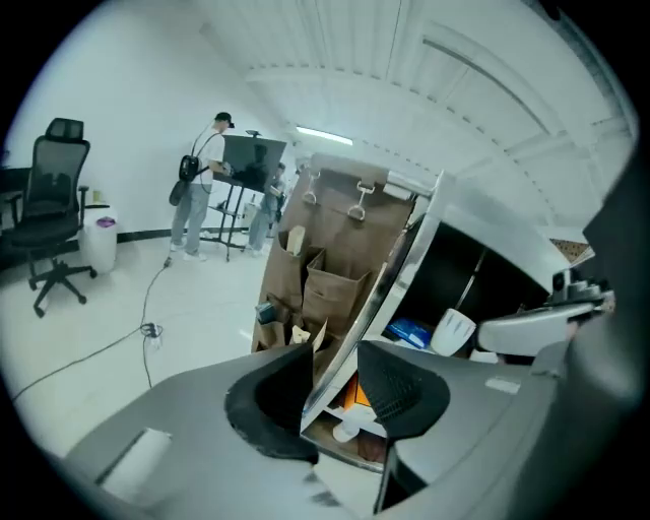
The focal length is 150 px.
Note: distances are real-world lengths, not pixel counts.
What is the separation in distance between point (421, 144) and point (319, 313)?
3.062 meters

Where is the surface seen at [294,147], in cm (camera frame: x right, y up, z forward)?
(-89.1, 302.0, 348.2)

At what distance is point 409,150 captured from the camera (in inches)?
88.60

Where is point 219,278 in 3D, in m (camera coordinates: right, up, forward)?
(-1.119, -0.181, 1.402)

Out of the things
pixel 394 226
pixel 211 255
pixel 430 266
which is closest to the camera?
pixel 394 226

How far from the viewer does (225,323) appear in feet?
3.163

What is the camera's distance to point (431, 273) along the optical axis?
56.2 cm

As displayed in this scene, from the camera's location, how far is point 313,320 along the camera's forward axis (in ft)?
1.110

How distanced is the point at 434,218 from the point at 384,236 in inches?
3.49

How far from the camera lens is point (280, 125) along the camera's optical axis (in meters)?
2.657

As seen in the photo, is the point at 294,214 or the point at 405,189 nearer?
the point at 405,189

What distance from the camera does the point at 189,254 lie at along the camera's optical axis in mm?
1443

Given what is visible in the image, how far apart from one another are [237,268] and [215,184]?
148.6 centimetres

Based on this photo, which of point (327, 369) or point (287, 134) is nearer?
point (327, 369)

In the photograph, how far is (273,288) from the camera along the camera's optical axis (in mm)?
363

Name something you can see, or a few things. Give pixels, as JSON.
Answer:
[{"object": "office chair", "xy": [56, 208]}]

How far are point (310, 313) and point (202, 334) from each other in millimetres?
969

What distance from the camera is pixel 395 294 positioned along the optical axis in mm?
237
